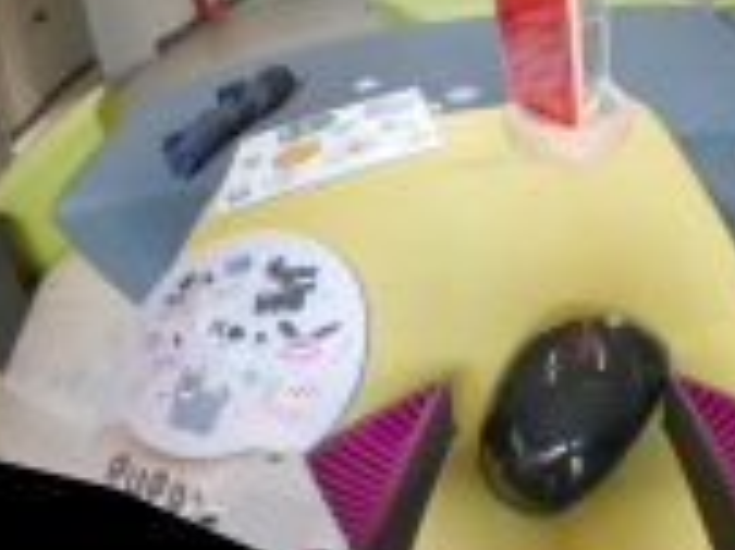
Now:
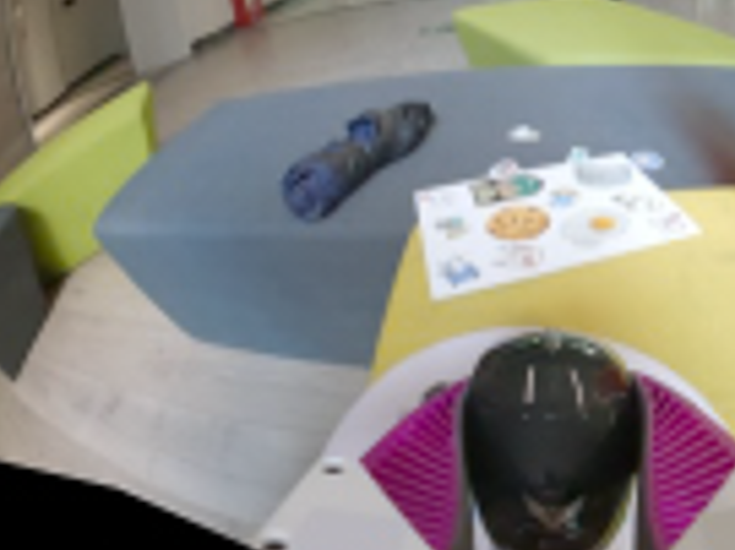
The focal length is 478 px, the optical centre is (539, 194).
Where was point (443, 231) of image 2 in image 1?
[245, 166]
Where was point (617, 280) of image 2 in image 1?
[345, 190]
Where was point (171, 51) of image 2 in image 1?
[137, 52]
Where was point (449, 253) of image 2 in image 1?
[238, 181]
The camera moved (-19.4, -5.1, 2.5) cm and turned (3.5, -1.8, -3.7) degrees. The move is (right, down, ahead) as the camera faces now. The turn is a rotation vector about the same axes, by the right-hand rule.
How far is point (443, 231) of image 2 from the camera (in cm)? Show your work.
In image 1: (245, 166)
Lens distortion: too large to triangulate
Estimated depth ≈ 38.3 cm
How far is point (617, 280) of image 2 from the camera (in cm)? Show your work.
In image 1: (345, 190)
Lens distortion: too large to triangulate
Estimated depth ≈ 32.7 cm
